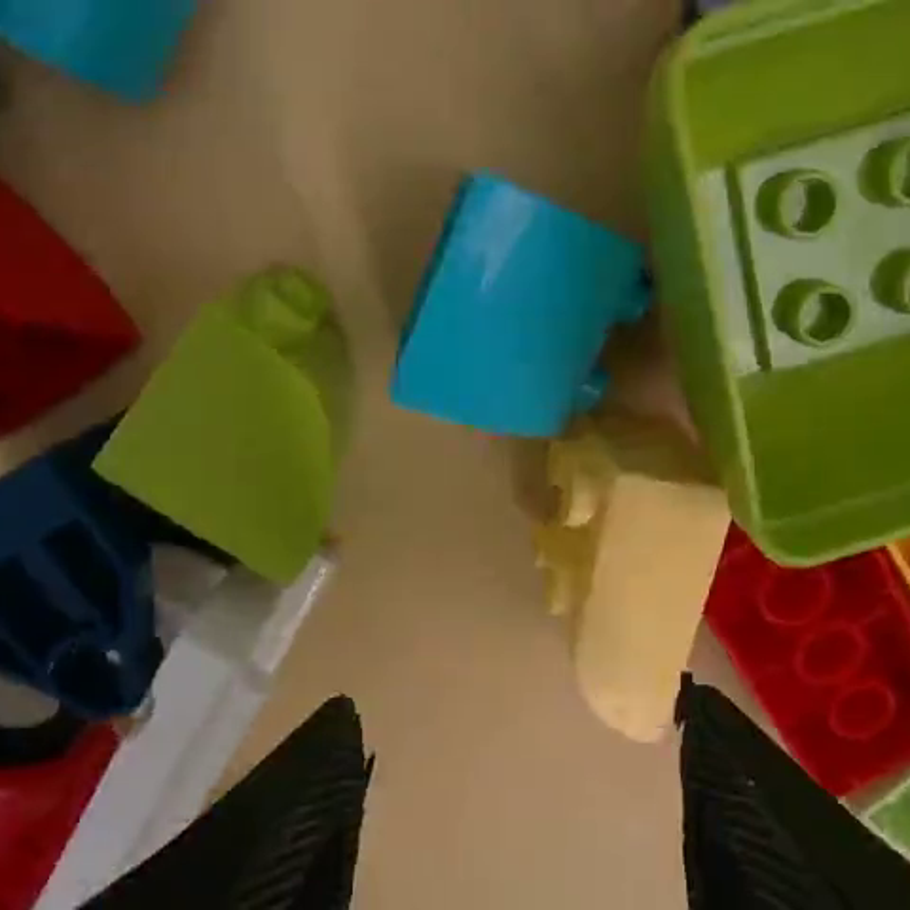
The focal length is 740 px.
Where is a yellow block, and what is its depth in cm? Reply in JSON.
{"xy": [632, 545], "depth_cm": 11.2}
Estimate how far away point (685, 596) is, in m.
0.116
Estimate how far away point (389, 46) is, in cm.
11.2
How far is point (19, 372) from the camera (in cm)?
10.7
